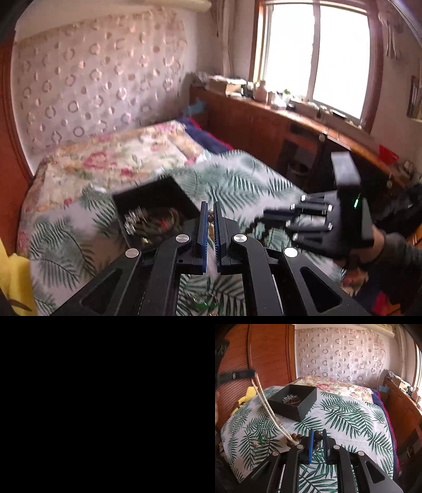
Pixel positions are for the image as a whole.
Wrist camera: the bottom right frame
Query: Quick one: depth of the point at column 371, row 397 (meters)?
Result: 0.930 m, roughly.
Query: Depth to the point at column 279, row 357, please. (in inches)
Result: That's 36.0 in.
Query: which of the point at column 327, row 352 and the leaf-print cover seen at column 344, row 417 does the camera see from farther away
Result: The point at column 327, row 352 is farther.
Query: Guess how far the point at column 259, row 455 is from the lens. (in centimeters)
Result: I'd say 13.4 cm.
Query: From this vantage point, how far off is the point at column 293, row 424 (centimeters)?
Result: Somewhere near 21.9 cm.
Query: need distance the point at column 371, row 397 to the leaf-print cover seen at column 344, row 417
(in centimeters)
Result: approx 98.3 cm
